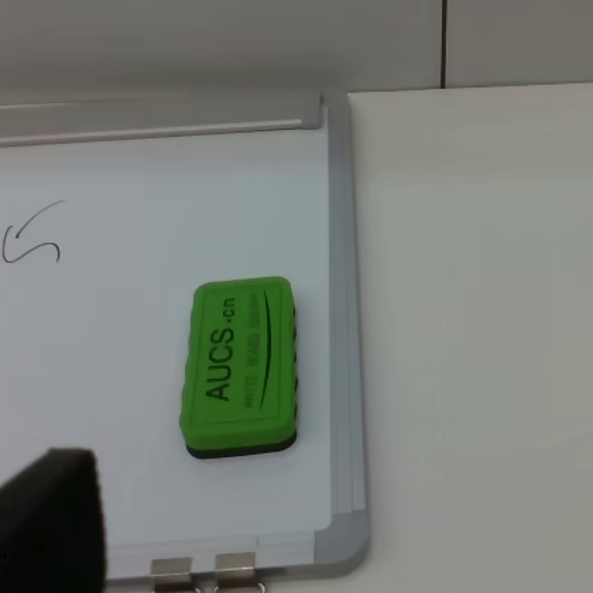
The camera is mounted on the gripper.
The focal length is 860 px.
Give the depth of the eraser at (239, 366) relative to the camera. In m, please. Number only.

0.454

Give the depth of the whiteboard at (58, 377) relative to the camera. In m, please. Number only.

0.486

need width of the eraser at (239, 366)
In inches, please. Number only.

2.3

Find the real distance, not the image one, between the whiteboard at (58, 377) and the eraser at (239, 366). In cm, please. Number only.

11.1

